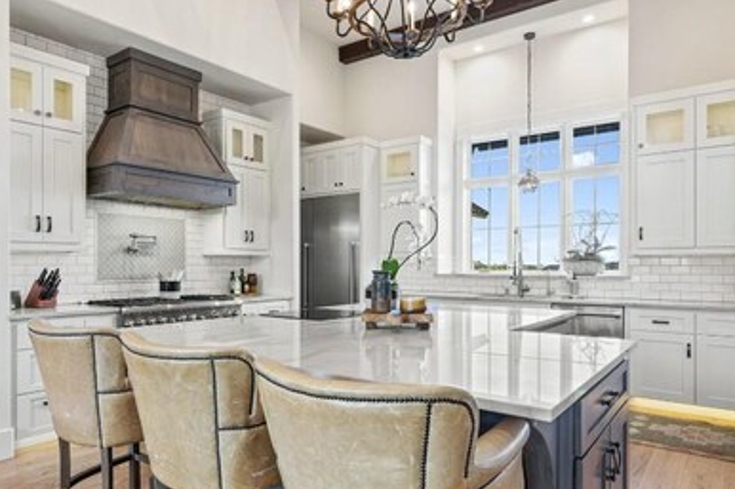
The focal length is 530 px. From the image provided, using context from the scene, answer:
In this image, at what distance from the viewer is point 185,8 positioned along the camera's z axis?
4348 mm

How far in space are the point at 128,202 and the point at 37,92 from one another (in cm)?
116

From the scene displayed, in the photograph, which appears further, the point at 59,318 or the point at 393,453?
the point at 59,318

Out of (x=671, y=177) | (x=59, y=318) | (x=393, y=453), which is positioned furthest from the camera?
(x=671, y=177)

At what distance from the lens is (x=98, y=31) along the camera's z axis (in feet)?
12.7

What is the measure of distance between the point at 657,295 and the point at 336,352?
4.18 metres

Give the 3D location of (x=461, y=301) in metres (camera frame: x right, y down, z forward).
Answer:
(0.92, 0.59, 5.42)

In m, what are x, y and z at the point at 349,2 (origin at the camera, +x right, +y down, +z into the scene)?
(-0.10, -1.20, 2.71)

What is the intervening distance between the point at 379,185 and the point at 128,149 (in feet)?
10.3

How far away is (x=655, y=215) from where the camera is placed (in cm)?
487

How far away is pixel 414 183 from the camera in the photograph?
610 centimetres

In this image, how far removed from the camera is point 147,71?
168 inches

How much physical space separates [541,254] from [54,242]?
468 cm

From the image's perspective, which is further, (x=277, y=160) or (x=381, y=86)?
(x=381, y=86)

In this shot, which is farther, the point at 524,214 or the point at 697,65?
the point at 524,214

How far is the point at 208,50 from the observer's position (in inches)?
177

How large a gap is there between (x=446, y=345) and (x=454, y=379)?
612 millimetres

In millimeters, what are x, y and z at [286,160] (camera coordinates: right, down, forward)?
(-847, -844, 5410)

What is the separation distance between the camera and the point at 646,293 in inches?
200

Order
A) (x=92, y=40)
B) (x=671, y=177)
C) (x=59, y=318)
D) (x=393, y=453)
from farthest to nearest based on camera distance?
(x=671, y=177) → (x=92, y=40) → (x=59, y=318) → (x=393, y=453)

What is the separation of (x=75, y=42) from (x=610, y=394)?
172 inches

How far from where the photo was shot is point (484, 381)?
142cm

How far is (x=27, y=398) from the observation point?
3.21 meters
